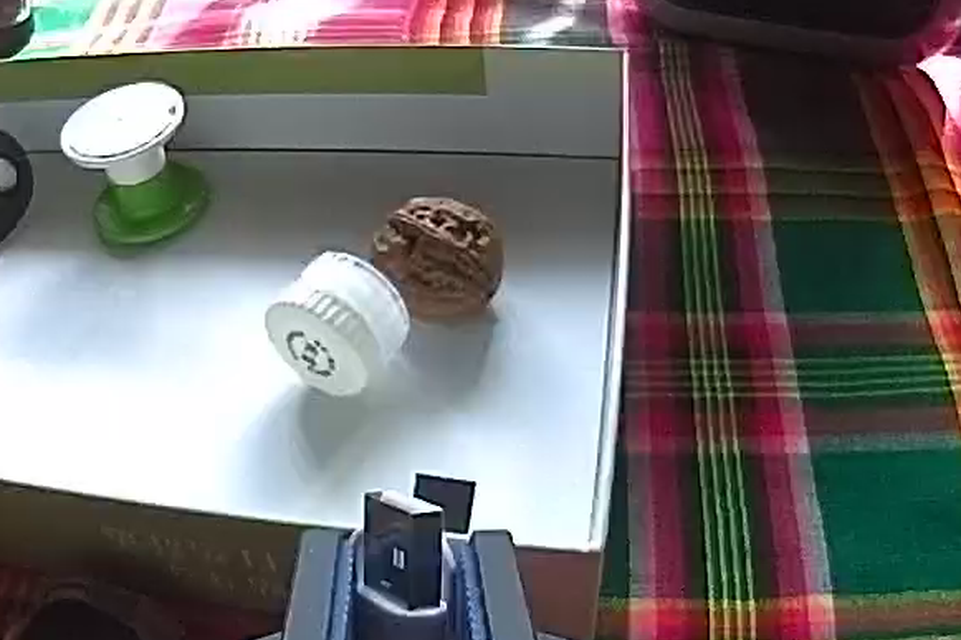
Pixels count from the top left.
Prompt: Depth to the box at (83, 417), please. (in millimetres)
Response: 232

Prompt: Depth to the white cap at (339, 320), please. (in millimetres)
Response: 209

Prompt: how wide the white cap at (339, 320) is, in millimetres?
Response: 30

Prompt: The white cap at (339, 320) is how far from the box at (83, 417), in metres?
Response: 0.070

